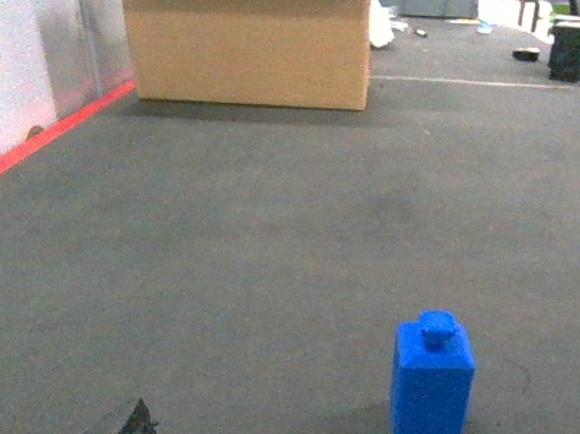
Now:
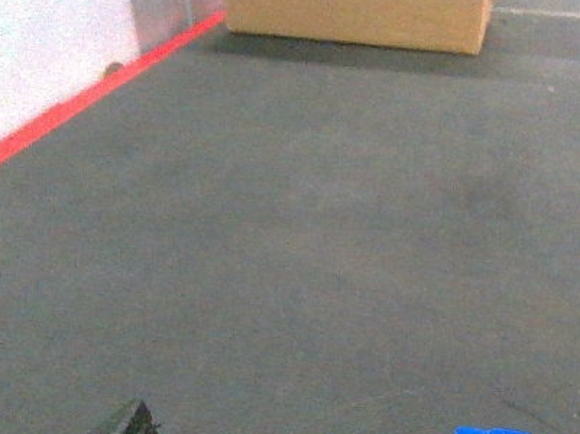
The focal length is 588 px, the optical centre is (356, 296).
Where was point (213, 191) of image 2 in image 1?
[157, 218]
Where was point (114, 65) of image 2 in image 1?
[36, 129]
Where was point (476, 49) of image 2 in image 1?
[361, 106]
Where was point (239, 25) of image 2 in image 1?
[148, 92]
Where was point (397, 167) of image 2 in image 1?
[311, 192]
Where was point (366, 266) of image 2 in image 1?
[301, 260]
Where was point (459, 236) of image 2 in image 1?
[371, 235]
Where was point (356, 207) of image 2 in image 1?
[284, 222]
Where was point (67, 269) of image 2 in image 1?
[40, 282]
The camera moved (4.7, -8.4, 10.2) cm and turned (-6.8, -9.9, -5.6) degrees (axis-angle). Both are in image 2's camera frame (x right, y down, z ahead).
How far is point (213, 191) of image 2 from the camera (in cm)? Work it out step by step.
Same point in image 1: (157, 218)
Lens distortion: small
With the camera's turn undone = (157, 218) rotated by (6.8, 9.9, 5.6) degrees = (273, 136)
Disparity in x = 273 − 213 = 60 px
Pixels from centre = 273 − 356 = -83 px
Depth = (focal length × move right − pixels from centre × move ahead) ÷ disparity = (588 × 4.7 − (-83) × 10.2) ÷ 60 = (2763.6 − (-846.6)) ÷ 60 = 3610.2 ÷ 60 = 60.2 cm
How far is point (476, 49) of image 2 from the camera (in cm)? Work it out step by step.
Same point in image 1: (361, 106)
Lens distortion: small
With the camera's turn undone = (361, 106) rotated by (6.8, 9.9, 5.6) degrees = (490, 27)
Disparity in y = 27 − 49 = -22 px
Pixels from centre = 27 − 296 = -269 px
Depth = (focal length × move down − pixels from centre × move ahead) ÷ disparity = (588 × (-8.4) − (-269) × 10.2) ÷ (-22) = (-4939.2 − (-2743.8)) ÷ (-22) = -2195.4 ÷ (-22) = 99.8 cm
